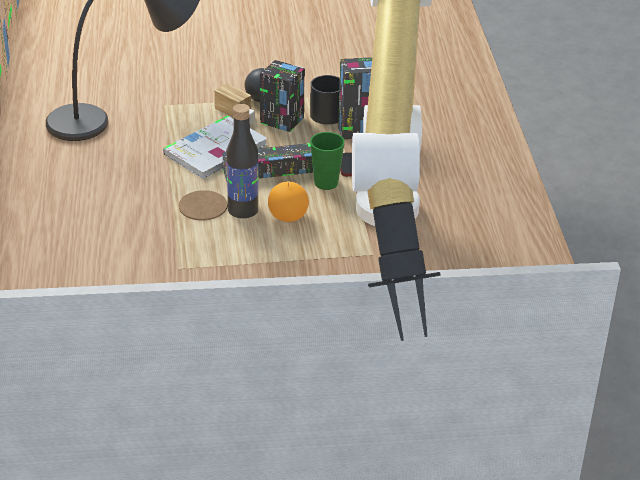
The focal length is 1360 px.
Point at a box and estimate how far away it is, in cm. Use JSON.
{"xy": [282, 95], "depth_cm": 282.0}
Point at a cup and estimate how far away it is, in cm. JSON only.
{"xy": [326, 159], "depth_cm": 264.9}
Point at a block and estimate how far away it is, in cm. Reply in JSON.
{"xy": [230, 98], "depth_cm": 288.4}
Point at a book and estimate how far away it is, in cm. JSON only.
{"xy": [206, 147], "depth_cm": 278.7}
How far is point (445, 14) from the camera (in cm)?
329.4
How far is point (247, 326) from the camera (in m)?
2.288
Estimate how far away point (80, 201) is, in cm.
265.8
